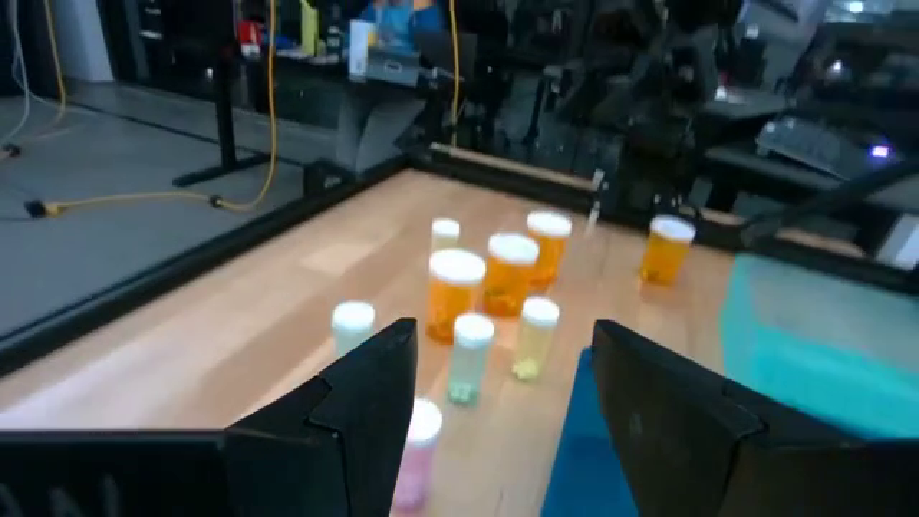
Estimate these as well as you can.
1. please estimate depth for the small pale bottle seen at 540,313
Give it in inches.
About 12.7 in from the camera.
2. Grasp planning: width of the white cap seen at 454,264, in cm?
Roughly 4.3 cm.
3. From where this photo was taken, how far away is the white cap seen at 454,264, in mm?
About 360 mm from the camera.
